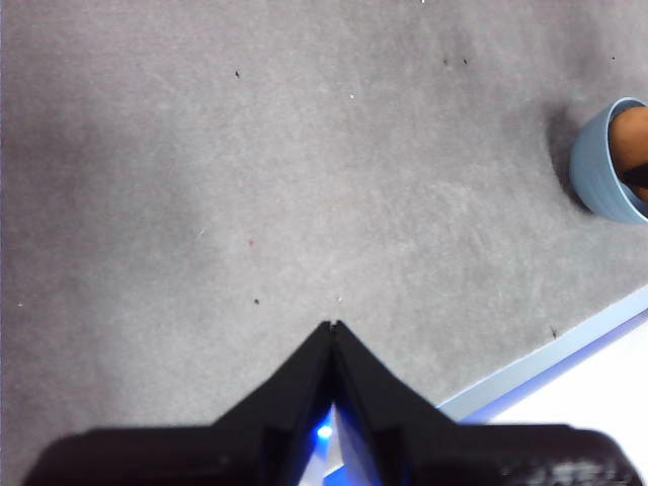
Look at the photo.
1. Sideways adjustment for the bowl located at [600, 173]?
232 millimetres to the right.
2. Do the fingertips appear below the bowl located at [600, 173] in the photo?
Yes.
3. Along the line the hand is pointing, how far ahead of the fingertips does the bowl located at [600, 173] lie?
292 millimetres.
